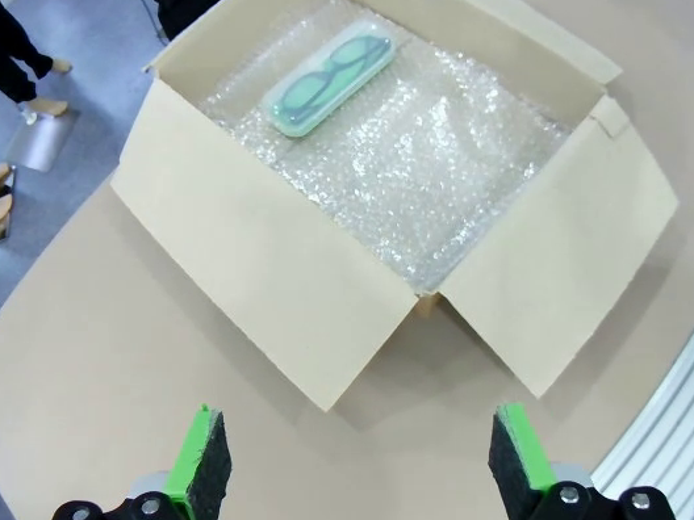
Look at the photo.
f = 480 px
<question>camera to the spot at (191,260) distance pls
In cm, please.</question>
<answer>about 42.2 cm</answer>
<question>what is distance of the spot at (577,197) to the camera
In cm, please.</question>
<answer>about 35.3 cm</answer>
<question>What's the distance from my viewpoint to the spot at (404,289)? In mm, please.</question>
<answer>about 337 mm</answer>
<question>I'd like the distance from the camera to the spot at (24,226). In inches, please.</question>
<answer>about 64.1 in</answer>
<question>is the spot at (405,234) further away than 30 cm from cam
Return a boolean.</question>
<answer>true</answer>
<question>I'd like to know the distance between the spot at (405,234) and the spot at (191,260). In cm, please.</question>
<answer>about 20.0 cm</answer>
